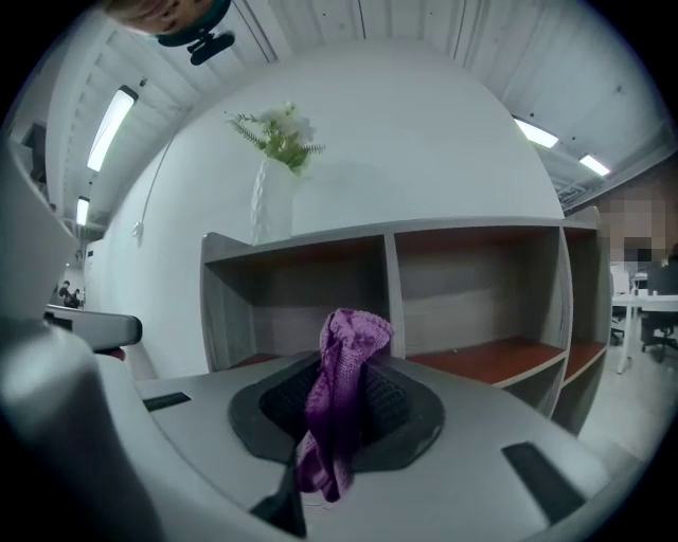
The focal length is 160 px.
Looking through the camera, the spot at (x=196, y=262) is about 41 cm away.
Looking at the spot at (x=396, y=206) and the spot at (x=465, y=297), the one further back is the spot at (x=396, y=206).
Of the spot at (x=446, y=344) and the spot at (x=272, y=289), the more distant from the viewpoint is the spot at (x=272, y=289).
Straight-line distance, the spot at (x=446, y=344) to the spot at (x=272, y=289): 38 cm.
